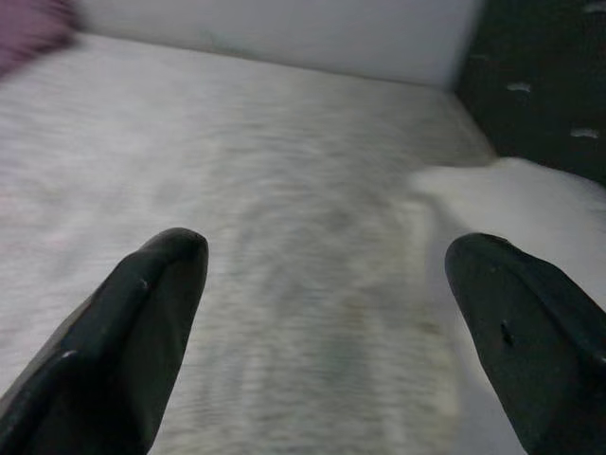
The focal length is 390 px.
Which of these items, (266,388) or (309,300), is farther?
(309,300)

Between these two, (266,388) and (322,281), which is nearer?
(266,388)

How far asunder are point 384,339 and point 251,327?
172mm

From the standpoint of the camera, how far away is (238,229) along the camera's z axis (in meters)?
0.61

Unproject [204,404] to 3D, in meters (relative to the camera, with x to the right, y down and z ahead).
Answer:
(-0.104, 0.182, 0.395)

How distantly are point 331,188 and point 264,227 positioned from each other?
18.4cm

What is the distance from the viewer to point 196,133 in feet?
2.75

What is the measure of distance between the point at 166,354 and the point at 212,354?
1.275 ft

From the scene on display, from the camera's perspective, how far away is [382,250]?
626 mm

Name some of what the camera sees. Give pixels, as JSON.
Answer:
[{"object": "pillow", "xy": [529, 200]}]

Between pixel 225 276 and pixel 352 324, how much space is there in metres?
0.18

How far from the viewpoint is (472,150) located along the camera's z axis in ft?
3.11

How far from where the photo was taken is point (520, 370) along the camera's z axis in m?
0.07

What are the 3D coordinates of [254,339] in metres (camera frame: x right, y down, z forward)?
(-0.061, 0.135, 0.462)

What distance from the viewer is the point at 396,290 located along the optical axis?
56.6 cm

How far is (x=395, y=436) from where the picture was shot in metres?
0.41

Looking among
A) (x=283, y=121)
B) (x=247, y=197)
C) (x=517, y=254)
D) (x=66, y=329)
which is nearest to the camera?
(x=66, y=329)

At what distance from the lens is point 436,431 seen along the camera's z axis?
416 mm
